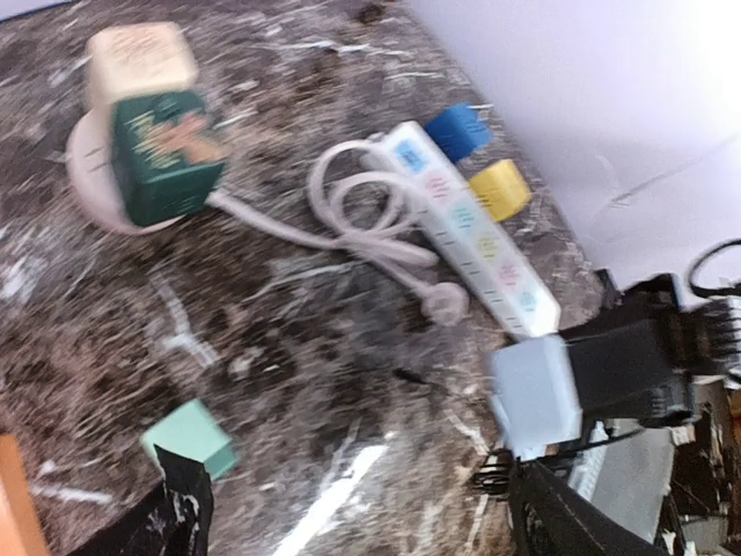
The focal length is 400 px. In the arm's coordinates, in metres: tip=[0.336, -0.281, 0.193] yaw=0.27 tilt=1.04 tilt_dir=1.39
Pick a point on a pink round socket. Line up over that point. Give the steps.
Pink round socket: at (88, 151)
Going straight down, the gripper lands at: (206, 469)
Offset right in the picture ≈ -0.120 m
Offset up in the picture ≈ 0.174 m
Picture right, in the arm's axes = (cos(yaw), sin(yaw)) = (cos(0.27), sin(0.27)) = (0.964, 0.267)
Picture up, in the arm's axes = (-sin(yaw), cos(yaw)) = (-0.267, 0.964)
Move = offset right × picture right + offset up × picture up = -0.120 × (0.964, 0.267) + 0.174 × (-0.267, 0.964) = (-0.162, 0.136) m
New position = tip + move = (0.336, -0.281) + (-0.162, 0.136) = (0.174, -0.145) m
Length of the move = √((-0.162)² + 0.136²) = 0.212 m
Lined up already (within 0.02 m)? 0.212 ≥ 0.02, so no
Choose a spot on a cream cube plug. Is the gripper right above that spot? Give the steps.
Cream cube plug: at (142, 58)
Going straight down, the gripper lands at: (206, 469)
Offset right in the picture ≈ -0.104 m
Offset up in the picture ≈ 0.204 m
Picture right, in the arm's axes = (cos(yaw), sin(yaw)) = (cos(0.27), sin(0.27)) = (0.964, 0.267)
Picture up, in the arm's axes = (-sin(yaw), cos(yaw)) = (-0.267, 0.964)
Move = offset right × picture right + offset up × picture up = -0.104 × (0.964, 0.267) + 0.204 × (-0.267, 0.964) = (-0.155, 0.169) m
New position = tip + move = (0.336, -0.281) + (-0.155, 0.169) = (0.181, -0.112) m
Length of the move = √((-0.155)² + 0.169²) = 0.229 m
Lined up (within 0.02 m)? 0.229 ≥ 0.02, so no
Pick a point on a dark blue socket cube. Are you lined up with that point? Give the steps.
Dark blue socket cube: at (456, 130)
Going straight down, the gripper lands at: (206, 469)
Offset right in the picture ≈ 0.203 m
Offset up in the picture ≈ 0.347 m
Picture right, in the arm's axes = (cos(yaw), sin(yaw)) = (cos(0.27), sin(0.27)) = (0.964, 0.267)
Picture up, in the arm's axes = (-sin(yaw), cos(yaw)) = (-0.267, 0.964)
Move = offset right × picture right + offset up × picture up = 0.203 × (0.964, 0.267) + 0.347 × (-0.267, 0.964) = (0.103, 0.389) m
New position = tip + move = (0.336, -0.281) + (0.103, 0.389) = (0.439, 0.108) m
Length of the move = √(0.103² + 0.389²) = 0.402 m
Lined up (within 0.02 m)? 0.402 ≥ 0.02, so no
